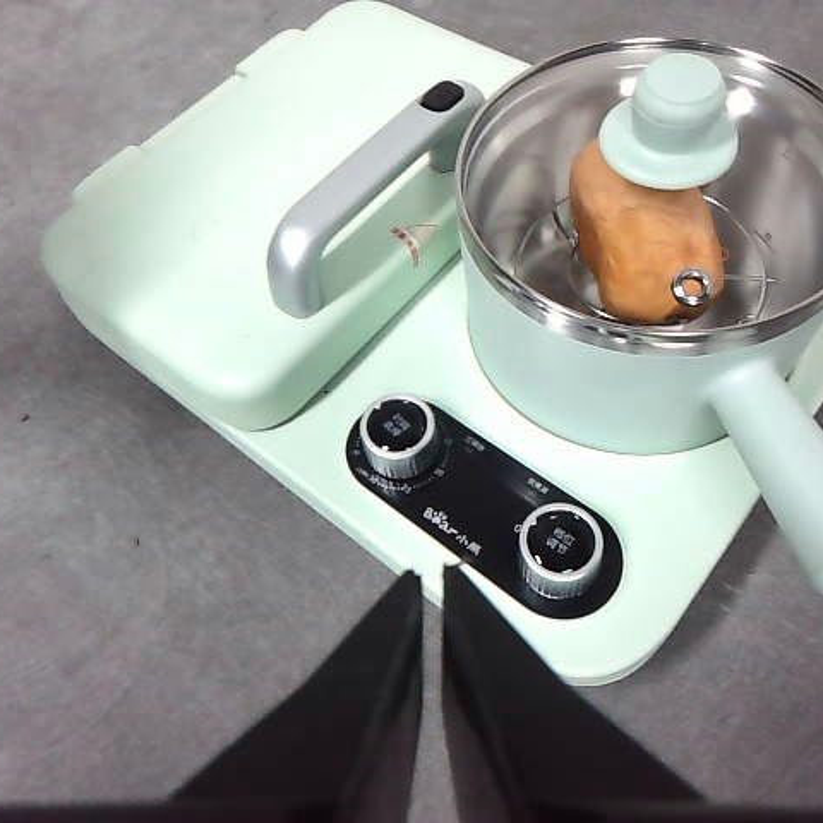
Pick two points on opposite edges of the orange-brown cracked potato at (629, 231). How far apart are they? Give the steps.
Real size ~ 5.4 cm
Endpoints: (579, 241), (711, 215)
Size in the image = sqrt((711 - 579)**2 + (241 - 215)**2) = 135 px
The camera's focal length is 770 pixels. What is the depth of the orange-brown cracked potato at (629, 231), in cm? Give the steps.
Depth = focal length * real size / size in the image = 770 * 5.4 / 135 = 30.8 cm
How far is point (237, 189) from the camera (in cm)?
39.3
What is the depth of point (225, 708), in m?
0.35
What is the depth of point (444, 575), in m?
0.12
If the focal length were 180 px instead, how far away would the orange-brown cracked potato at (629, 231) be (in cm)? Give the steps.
Depth = focal length * real size / size in the image = 180 * 5.4 / 135 = 7.2 cm
